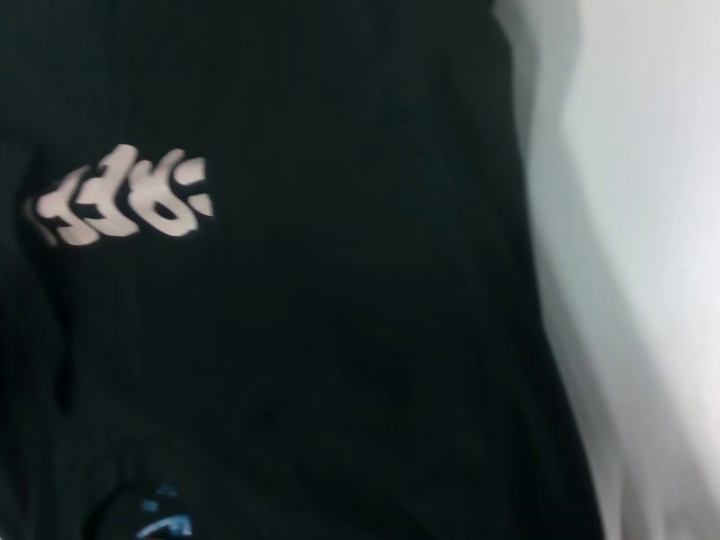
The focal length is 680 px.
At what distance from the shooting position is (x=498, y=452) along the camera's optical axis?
230mm

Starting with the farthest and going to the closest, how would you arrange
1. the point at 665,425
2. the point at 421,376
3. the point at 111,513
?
the point at 111,513 → the point at 421,376 → the point at 665,425

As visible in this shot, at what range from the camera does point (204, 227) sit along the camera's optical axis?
0.313 metres

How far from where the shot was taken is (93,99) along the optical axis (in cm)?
36.3

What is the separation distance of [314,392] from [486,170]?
0.374 ft

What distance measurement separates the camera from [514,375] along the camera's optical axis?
0.226 meters

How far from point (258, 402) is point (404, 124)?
136 mm

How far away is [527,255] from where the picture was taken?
22.5cm

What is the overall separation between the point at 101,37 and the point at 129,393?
185mm

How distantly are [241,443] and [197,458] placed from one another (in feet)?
0.106

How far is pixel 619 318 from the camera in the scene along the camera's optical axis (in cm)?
21.0

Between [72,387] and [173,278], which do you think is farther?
[72,387]

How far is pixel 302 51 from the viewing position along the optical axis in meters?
0.273

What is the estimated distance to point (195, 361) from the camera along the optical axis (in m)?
0.321

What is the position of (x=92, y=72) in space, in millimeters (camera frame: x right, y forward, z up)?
(-145, 363, 105)

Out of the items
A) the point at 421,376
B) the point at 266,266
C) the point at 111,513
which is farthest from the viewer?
the point at 111,513

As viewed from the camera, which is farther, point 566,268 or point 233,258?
point 233,258

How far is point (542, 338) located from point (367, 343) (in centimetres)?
6.8

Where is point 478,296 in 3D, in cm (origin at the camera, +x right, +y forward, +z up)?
(3.8, 23.1, -0.8)

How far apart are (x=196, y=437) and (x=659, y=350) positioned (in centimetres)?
21.2

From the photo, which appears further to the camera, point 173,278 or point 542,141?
point 173,278

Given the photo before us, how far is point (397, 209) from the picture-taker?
0.817ft

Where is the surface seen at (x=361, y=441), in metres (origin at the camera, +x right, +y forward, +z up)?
(-0.002, 0.263, -0.065)
